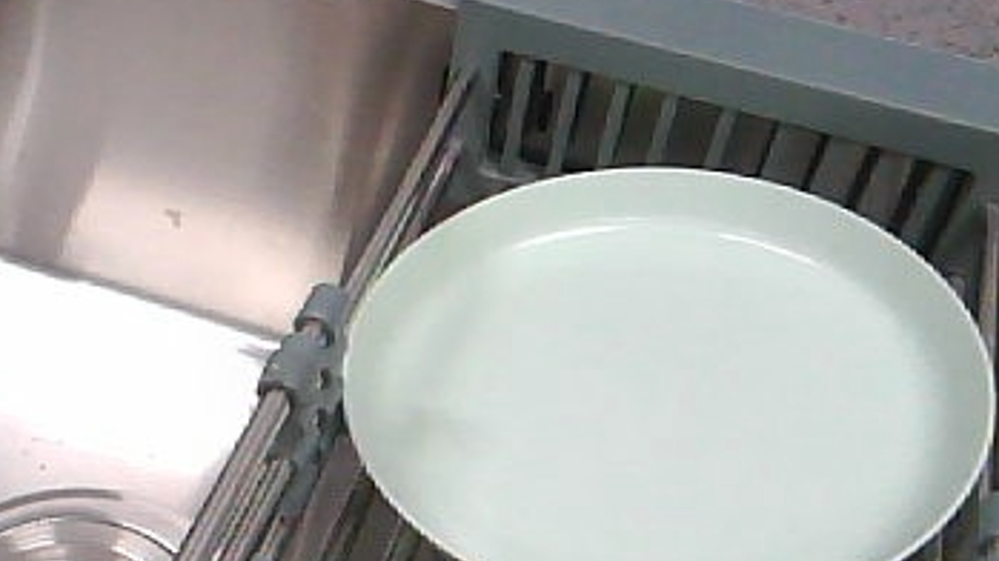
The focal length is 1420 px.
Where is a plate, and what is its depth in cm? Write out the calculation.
Position in the image: (676, 399)
Endpoints: (344, 399), (991, 399)
Size in pixels = 991 - 344 = 647 px
Actual size ~ 17.5 cm
Depth = focal length * actual size / size in pixels = 1420 * 17.5 / 647 = 38.4 cm
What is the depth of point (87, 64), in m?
0.56
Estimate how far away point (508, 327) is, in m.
0.45
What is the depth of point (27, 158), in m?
0.61
